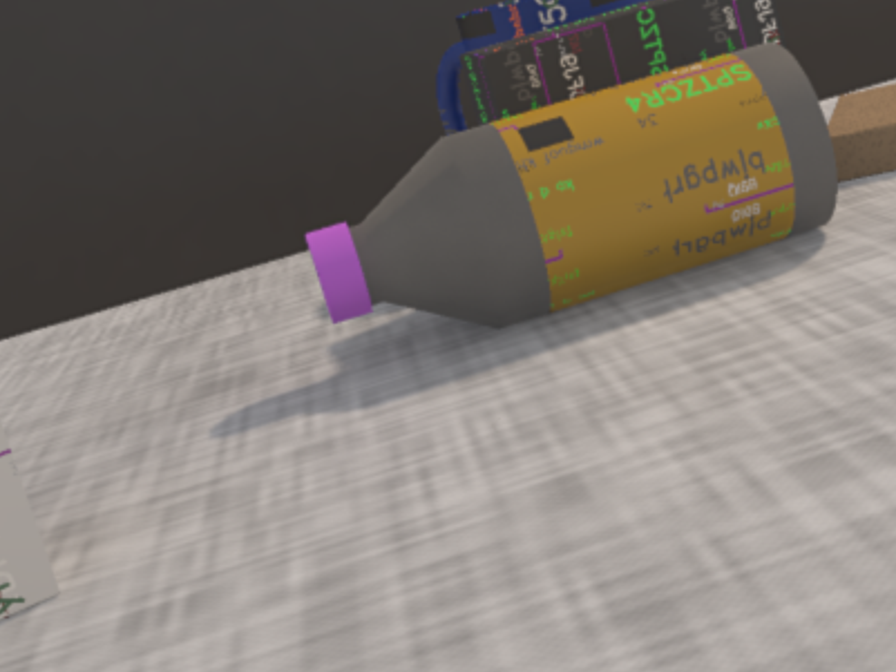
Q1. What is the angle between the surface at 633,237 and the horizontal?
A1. 69 deg.

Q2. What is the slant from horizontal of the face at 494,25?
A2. 90 deg.

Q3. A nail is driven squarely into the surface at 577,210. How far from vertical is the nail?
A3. 86 deg.

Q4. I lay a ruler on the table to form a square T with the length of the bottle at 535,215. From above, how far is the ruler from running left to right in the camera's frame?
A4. 85 deg.

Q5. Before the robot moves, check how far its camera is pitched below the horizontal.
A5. 13 deg.

